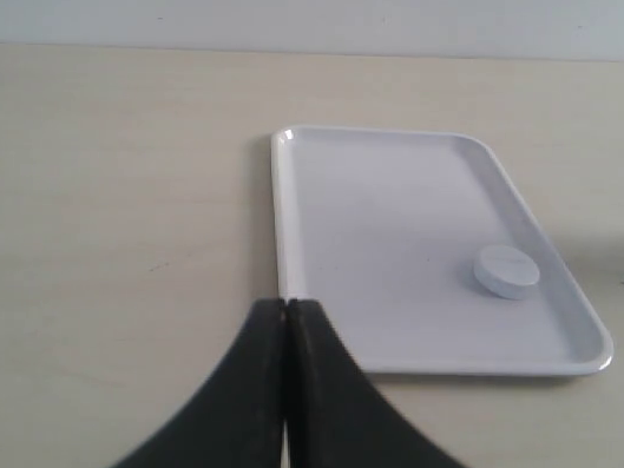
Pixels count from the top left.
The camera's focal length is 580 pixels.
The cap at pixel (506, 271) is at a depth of 14.9 inches.
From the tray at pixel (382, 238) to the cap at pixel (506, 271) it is 3.2 inches.
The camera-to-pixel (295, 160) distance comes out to 18.5 inches.
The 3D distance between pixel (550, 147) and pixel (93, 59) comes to 17.9 inches.
